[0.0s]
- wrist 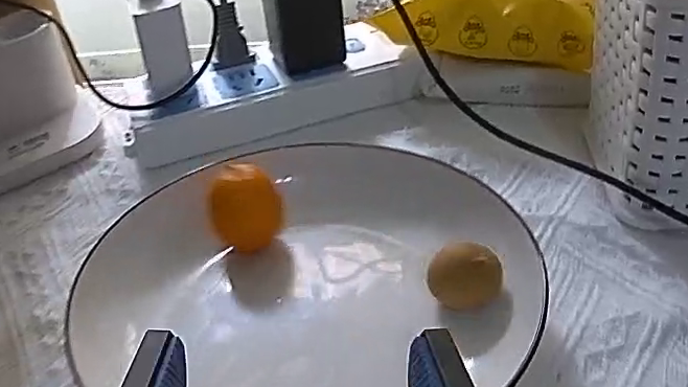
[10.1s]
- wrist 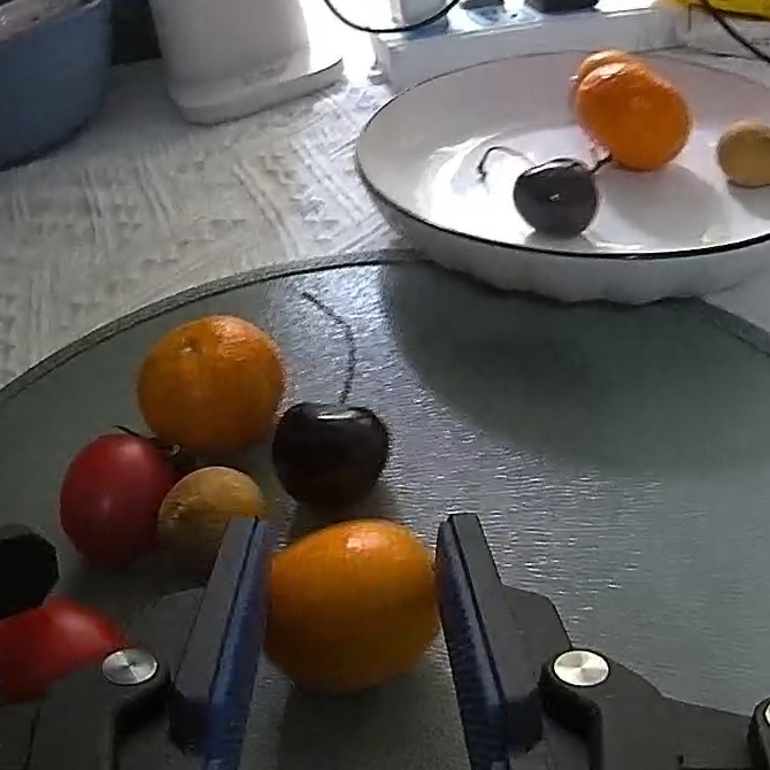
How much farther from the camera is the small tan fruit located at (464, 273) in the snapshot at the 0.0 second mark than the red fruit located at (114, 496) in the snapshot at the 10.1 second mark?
0.072 m
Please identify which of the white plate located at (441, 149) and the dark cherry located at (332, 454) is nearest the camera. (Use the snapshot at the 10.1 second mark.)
The dark cherry
